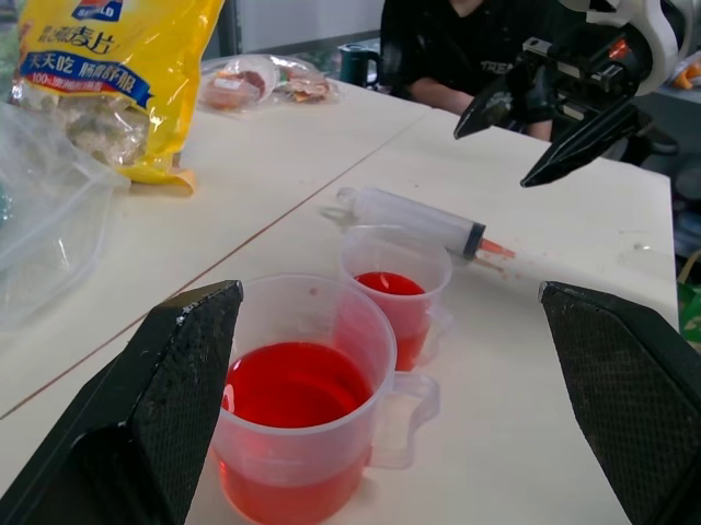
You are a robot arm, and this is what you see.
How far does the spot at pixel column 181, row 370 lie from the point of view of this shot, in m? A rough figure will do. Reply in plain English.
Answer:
The distance from the camera to the spot at pixel column 181, row 370 comes out to 0.07m.
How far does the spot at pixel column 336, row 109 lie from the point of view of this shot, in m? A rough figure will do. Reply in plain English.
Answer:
The distance from the camera to the spot at pixel column 336, row 109 comes out to 0.70m.
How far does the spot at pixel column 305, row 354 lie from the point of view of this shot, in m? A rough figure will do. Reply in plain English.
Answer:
The distance from the camera to the spot at pixel column 305, row 354 comes out to 0.25m.
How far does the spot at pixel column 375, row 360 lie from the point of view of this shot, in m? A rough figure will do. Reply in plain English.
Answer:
The distance from the camera to the spot at pixel column 375, row 360 comes out to 0.23m.
